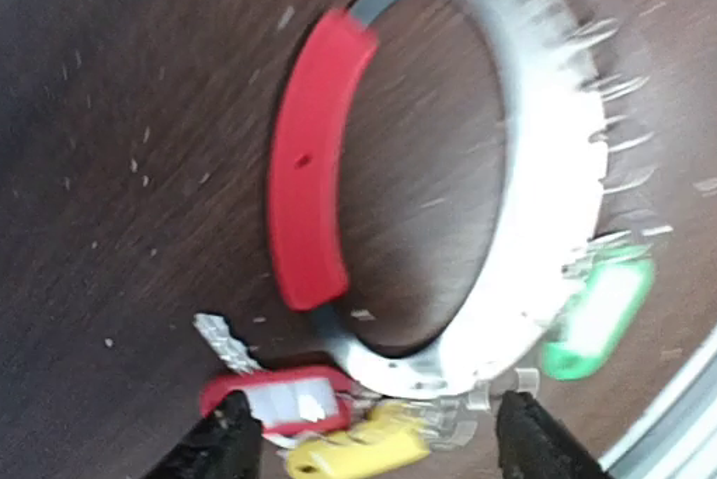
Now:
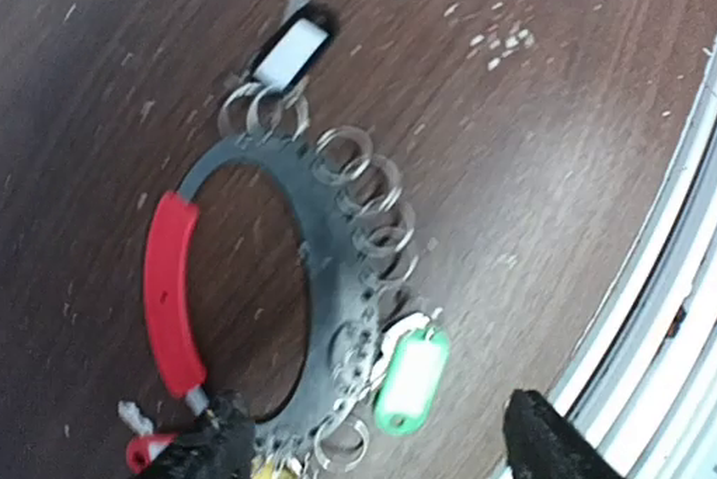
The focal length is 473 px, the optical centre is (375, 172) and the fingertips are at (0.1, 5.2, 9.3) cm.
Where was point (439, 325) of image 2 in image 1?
[648, 250]
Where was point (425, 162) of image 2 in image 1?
[659, 47]
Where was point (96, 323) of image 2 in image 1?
[179, 193]
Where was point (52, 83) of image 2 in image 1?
out of view
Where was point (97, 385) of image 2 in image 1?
[166, 285]
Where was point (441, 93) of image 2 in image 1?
out of view
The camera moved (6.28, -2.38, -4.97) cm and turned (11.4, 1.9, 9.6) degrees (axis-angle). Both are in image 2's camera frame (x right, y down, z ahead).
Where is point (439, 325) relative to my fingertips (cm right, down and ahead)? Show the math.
Same point in image 1: (648, 250)
Lens distortion: too large to triangulate
Depth ~ 18.6 cm
Right of the camera ~ 2.6 cm
Down from the camera ~ 6.2 cm
From the fingertips = (right, down, depth) - fingertips = (2.6, 6.2, 18.6) - (0.1, 5.2, 9.3) = (2.5, 1.0, 9.3) cm
Between the fingers? no
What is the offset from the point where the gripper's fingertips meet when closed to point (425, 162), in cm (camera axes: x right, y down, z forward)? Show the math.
Same point in image 1: (659, 47)
Lens distortion: too large to triangulate
Depth ~ 19.4 cm
Right of the camera = (x - centre x) * depth / focal length = (425 - 375) * 19.4 / 473 = 2.1 cm
Down from the camera = (y - centre y) * depth / focal length = (162 - 172) * 19.4 / 473 = -0.4 cm
From the fingertips = (right, down, depth) - fingertips = (2.1, -0.4, 19.4) - (0.1, 5.2, 9.3) = (2.0, -5.6, 10.1) cm
Between the fingers? no
